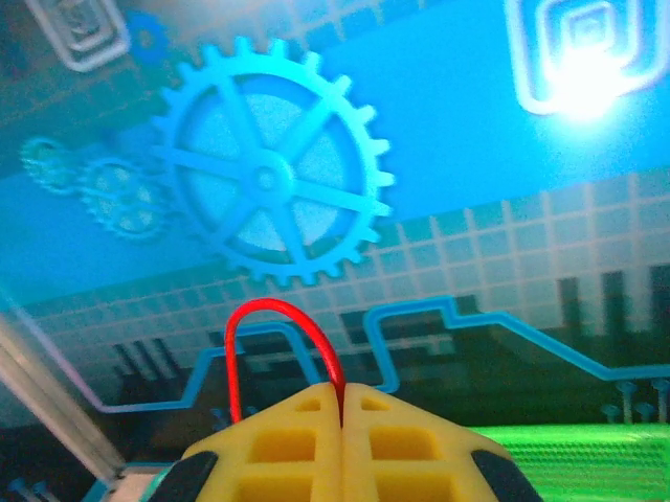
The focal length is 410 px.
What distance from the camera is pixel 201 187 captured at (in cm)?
49.2

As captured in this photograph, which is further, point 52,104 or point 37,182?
point 37,182

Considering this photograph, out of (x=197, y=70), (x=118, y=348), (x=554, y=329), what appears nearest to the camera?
(x=197, y=70)

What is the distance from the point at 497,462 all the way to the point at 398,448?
18 mm

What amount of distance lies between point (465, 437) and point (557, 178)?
392 millimetres

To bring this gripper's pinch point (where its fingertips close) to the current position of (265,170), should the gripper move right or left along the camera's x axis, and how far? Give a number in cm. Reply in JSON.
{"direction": "left", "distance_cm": 8.1}

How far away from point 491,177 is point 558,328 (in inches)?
8.13

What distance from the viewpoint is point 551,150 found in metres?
0.38

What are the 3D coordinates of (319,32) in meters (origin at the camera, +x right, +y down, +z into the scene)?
(-0.015, -0.206, 0.377)

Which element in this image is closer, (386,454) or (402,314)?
(386,454)

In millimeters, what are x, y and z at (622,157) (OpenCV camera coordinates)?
(261, -89, 370)

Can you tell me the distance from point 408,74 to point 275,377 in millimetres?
463

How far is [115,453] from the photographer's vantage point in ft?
2.81

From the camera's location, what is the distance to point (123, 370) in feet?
2.34

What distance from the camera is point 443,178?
16.51 inches

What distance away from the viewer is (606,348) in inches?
18.64

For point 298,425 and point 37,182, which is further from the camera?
point 37,182

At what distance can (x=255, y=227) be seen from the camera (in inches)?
19.81

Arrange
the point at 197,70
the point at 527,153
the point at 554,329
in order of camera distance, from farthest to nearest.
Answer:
the point at 554,329 > the point at 197,70 > the point at 527,153

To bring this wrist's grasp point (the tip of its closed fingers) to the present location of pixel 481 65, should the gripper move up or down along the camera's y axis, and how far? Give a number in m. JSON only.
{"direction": "up", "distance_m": 0.203}

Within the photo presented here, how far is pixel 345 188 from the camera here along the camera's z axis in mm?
451

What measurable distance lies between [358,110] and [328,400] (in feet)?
1.21

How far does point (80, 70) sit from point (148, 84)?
84 mm

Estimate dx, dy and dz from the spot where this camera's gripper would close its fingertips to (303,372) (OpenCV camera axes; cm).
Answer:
(-5.1, 14.1, 51.7)

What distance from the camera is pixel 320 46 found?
383 millimetres

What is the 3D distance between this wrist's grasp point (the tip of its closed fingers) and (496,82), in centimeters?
36.0

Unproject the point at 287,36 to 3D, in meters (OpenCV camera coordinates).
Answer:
(-0.047, -0.208, 0.386)
